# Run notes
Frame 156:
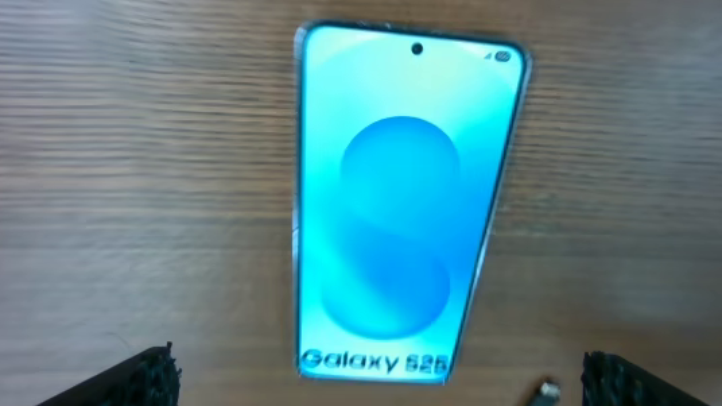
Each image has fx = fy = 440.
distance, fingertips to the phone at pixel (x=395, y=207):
72 millimetres
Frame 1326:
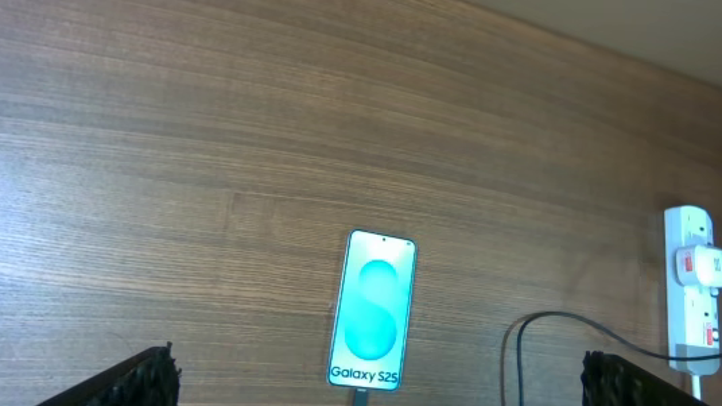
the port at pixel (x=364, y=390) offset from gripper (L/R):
23 millimetres left
